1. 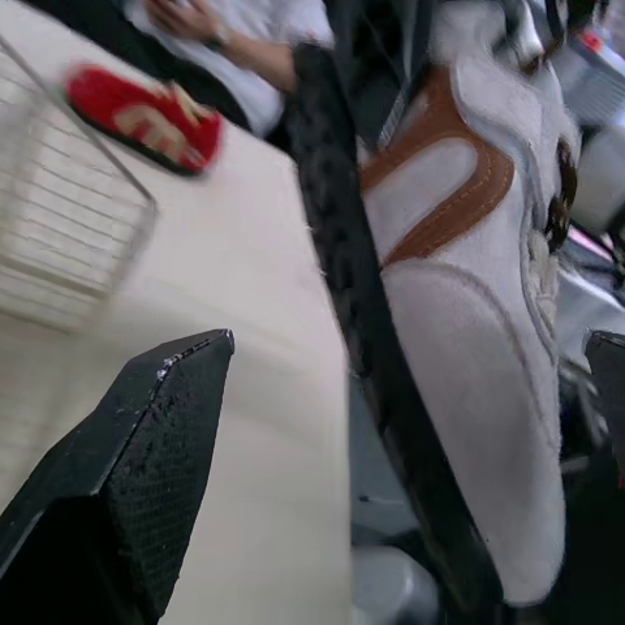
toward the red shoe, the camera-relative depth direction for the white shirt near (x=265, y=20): closer
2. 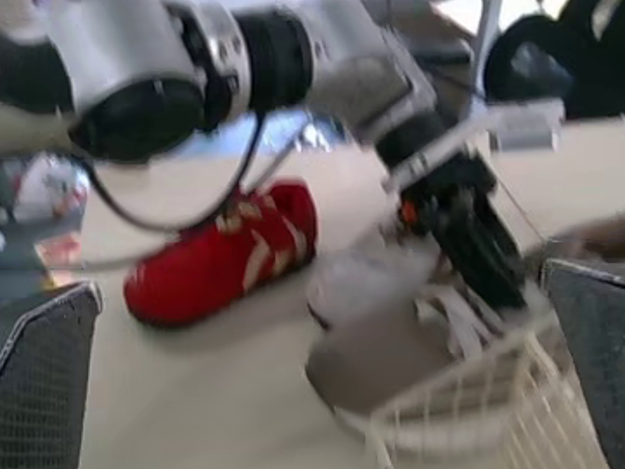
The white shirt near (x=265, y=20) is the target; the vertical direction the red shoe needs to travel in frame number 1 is up.
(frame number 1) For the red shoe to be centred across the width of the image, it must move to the right.
